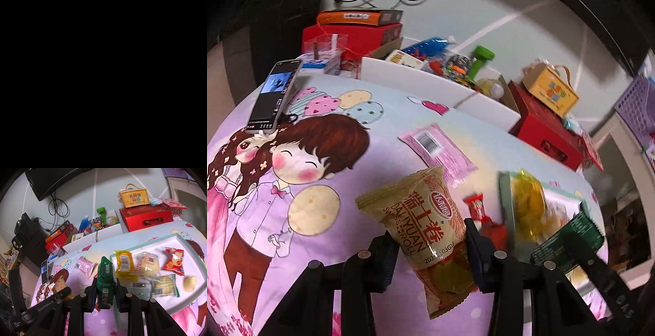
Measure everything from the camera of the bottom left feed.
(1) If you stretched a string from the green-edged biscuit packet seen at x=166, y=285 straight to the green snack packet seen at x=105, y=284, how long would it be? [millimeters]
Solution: About 154 millimeters apart.
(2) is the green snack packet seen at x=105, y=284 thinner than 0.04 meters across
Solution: yes
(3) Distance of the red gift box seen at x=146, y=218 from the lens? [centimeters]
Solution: Approximately 36.5 centimeters.
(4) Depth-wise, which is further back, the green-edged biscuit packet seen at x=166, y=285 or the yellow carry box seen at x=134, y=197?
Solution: The yellow carry box is further.
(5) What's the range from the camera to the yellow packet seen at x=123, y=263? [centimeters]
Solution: About 19.7 centimeters.
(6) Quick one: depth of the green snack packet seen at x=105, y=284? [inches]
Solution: Roughly 3.6 inches.
